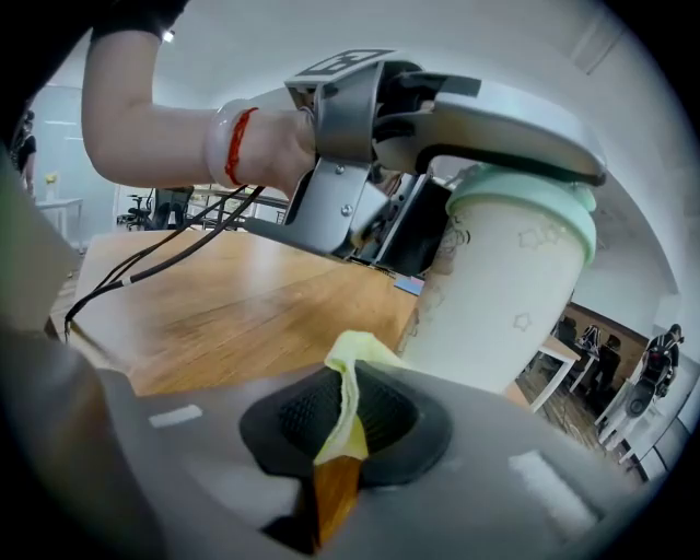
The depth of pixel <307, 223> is 9.5 cm.
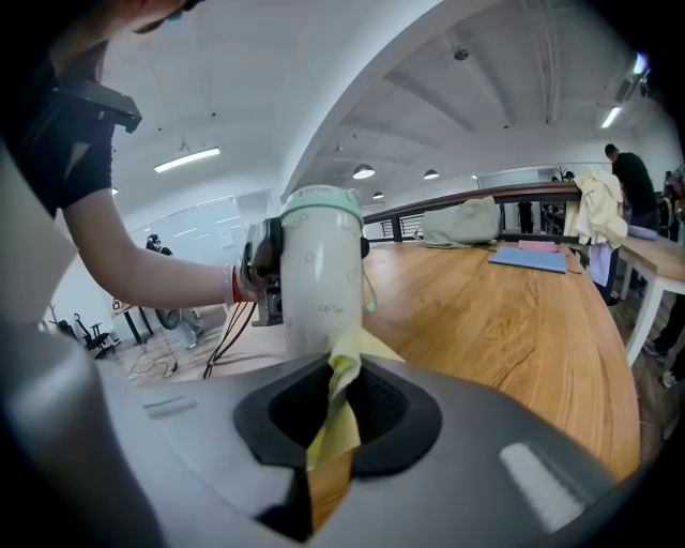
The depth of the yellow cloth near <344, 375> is 9.4 cm.
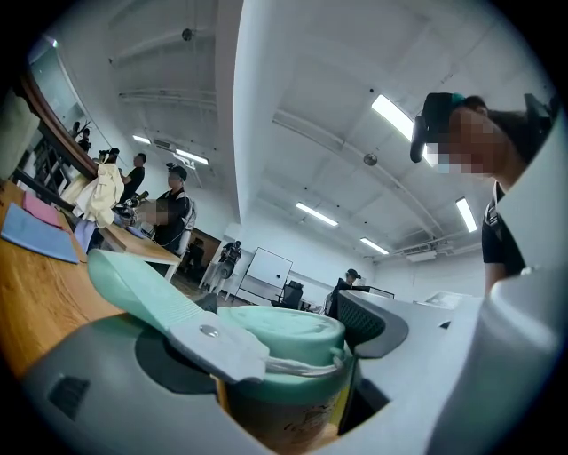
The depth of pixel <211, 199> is 403.2 cm.
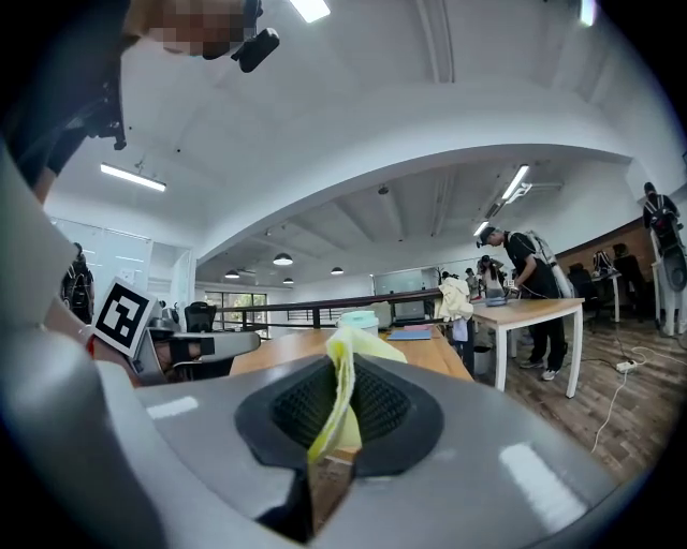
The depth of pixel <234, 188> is 263.0 cm.
